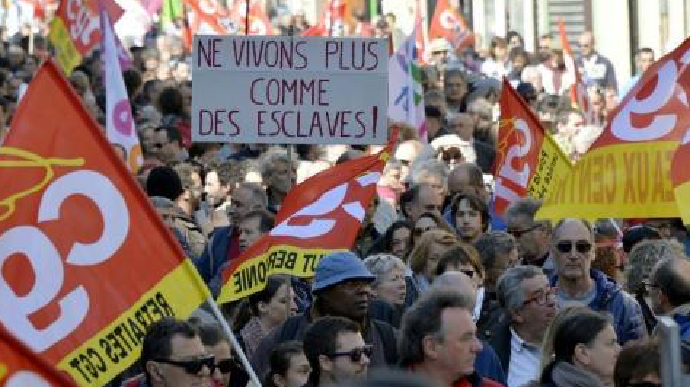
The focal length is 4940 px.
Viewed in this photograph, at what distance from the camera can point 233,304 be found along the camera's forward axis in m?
21.0

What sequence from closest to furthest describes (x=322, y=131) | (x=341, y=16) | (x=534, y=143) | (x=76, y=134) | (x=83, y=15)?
(x=76, y=134) < (x=322, y=131) < (x=534, y=143) < (x=83, y=15) < (x=341, y=16)

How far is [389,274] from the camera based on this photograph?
1959 centimetres

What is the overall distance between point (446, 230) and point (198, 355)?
28.9 ft

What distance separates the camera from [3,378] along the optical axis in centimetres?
1018

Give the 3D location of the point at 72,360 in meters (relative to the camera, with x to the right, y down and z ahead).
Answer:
(-0.74, 0.45, 13.35)

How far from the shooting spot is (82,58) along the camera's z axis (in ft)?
162

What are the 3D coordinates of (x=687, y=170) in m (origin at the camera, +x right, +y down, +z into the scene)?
(1.19, -0.08, 17.19)

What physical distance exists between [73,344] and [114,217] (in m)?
0.51

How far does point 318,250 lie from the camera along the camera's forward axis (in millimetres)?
20602

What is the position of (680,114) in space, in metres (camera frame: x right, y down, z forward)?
(1.34, -0.32, 19.72)

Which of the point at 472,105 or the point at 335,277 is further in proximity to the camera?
the point at 472,105

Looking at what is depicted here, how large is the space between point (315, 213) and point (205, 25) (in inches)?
1697

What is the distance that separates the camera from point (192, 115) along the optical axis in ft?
75.8

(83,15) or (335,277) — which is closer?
(335,277)

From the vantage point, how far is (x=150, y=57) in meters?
61.3

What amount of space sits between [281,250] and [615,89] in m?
35.1

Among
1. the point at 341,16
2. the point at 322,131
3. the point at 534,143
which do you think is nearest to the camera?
the point at 322,131

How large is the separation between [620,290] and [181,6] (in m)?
59.8

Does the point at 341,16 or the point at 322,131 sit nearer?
the point at 322,131

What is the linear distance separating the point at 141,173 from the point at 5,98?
991 centimetres

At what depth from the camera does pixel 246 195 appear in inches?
982

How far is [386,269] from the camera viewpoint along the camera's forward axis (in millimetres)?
19604
